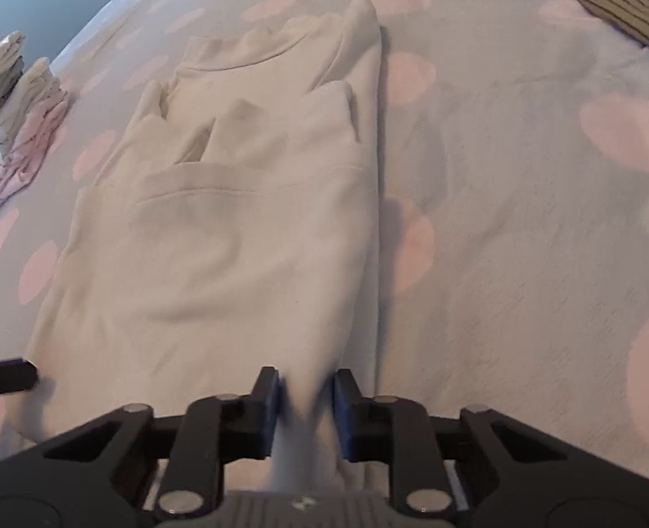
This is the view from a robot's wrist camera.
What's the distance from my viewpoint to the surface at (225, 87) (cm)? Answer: 37.7
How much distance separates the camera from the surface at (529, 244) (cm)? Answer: 19.1
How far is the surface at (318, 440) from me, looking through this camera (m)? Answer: 0.140
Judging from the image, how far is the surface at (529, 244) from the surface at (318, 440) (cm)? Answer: 13.6
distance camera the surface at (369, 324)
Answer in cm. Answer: 17.2
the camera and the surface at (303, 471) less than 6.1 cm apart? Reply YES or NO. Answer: NO
